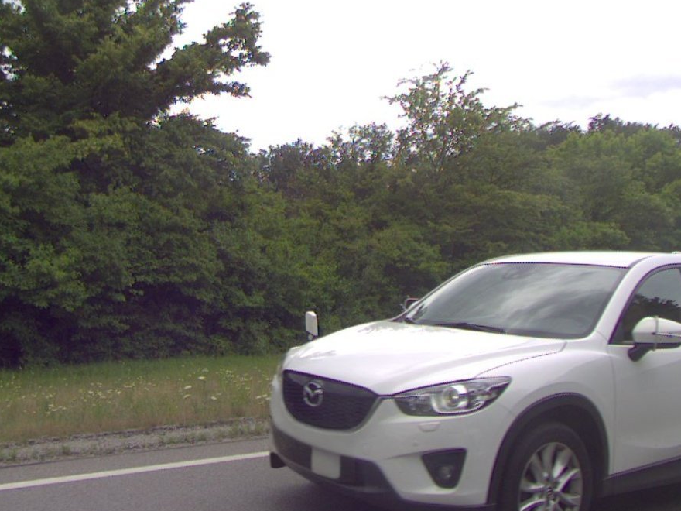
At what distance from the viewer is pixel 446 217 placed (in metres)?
27.4

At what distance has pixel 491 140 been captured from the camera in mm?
25514

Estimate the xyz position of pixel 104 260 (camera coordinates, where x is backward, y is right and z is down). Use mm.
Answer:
(-15630, -4991, 102)

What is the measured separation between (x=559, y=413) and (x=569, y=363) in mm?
304

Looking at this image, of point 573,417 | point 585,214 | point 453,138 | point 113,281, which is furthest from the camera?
point 585,214

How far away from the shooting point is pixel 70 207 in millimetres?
15175

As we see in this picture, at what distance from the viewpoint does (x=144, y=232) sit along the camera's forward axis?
1663 cm

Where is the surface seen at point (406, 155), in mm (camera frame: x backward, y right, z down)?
(-28364, 2262, -3475)

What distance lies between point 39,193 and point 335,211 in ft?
36.7

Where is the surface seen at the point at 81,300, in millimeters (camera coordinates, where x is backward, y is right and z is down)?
(-15020, -5296, 884)

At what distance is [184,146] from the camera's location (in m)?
18.7

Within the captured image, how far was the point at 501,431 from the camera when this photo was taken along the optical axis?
17.2 feet

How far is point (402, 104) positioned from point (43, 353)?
57.0 feet

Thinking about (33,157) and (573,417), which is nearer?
(573,417)

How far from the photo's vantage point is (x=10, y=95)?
19699mm

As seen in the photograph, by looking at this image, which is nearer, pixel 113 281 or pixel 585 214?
pixel 113 281

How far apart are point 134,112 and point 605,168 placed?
24395mm

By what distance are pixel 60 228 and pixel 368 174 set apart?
13174mm

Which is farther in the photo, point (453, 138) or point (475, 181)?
point (475, 181)

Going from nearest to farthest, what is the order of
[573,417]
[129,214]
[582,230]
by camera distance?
[573,417] → [129,214] → [582,230]

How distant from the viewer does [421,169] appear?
26858 millimetres

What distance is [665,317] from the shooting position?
5.52 metres

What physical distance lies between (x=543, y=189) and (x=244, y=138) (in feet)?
43.8
